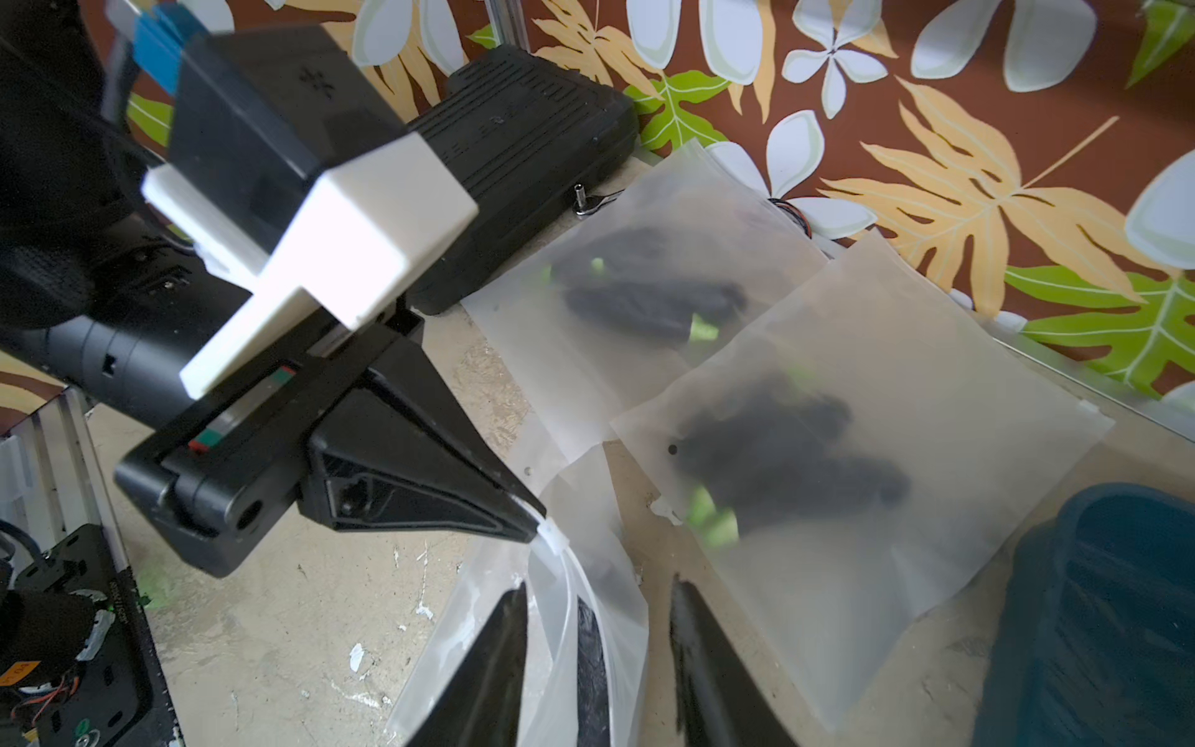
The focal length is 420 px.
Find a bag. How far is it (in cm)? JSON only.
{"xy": [637, 294], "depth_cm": 42.5}
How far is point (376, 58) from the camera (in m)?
0.56
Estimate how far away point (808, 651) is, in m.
0.30
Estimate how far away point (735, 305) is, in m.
0.41
